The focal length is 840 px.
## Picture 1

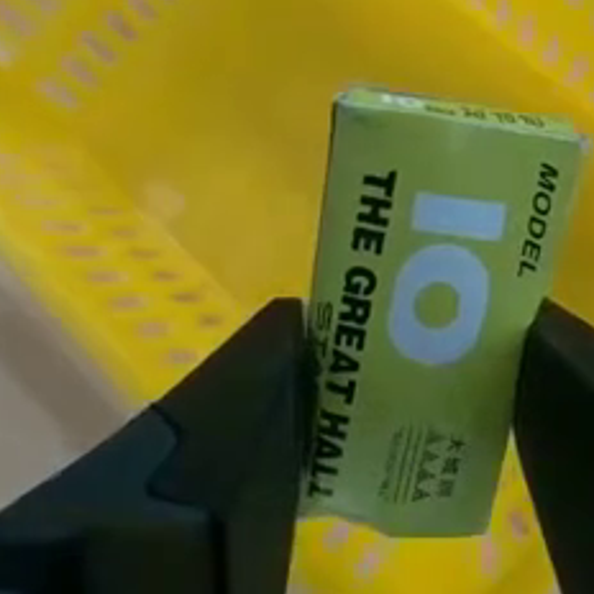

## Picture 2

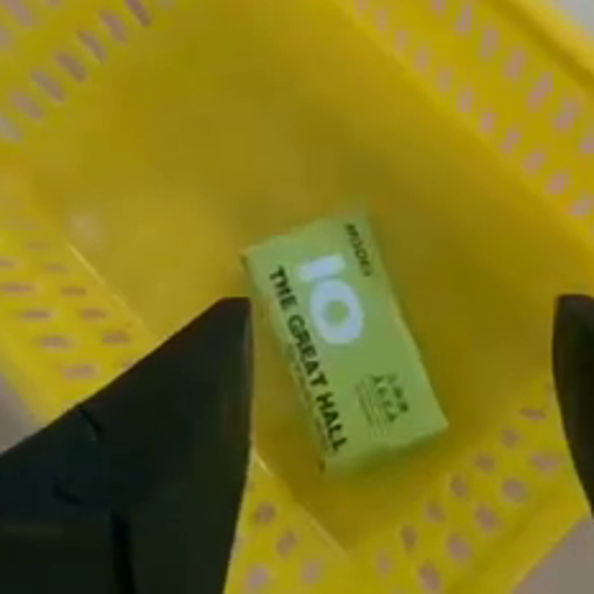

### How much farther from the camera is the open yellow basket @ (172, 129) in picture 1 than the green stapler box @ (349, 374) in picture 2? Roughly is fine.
0.03m

